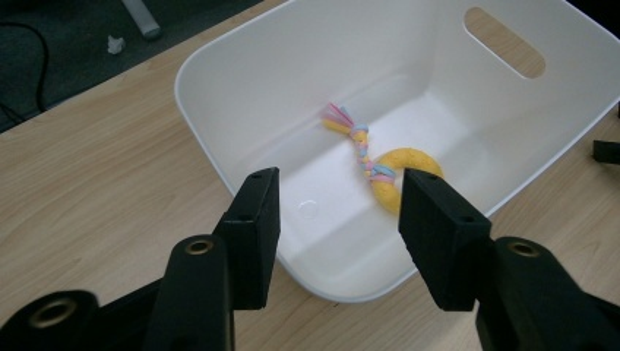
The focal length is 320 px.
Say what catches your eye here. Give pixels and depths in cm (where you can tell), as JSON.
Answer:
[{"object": "white bin", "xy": [278, 94], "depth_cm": 28.2}, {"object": "yellow ring toy", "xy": [414, 155]}]

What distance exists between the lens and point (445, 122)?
347 mm

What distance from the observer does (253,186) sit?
0.092m

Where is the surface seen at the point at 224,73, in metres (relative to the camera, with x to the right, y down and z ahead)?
(-0.060, -0.071, 0.222)

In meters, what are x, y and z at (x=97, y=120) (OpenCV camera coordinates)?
(-0.235, -0.061, 0.347)

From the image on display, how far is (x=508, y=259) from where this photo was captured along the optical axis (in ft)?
0.210

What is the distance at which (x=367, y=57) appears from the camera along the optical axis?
320 mm

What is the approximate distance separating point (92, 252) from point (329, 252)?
0.720 feet

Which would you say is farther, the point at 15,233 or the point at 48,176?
the point at 48,176

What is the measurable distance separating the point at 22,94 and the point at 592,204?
5.032 ft

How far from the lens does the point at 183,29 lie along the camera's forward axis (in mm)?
1222

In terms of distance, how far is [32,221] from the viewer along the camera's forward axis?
11.88 inches

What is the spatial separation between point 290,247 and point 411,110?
0.655 feet

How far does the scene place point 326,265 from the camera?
0.287 meters

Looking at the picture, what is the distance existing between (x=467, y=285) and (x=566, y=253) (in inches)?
12.13

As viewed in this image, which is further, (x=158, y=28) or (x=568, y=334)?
(x=158, y=28)

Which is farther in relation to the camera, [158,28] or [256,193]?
[158,28]

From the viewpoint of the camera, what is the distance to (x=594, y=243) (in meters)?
0.303
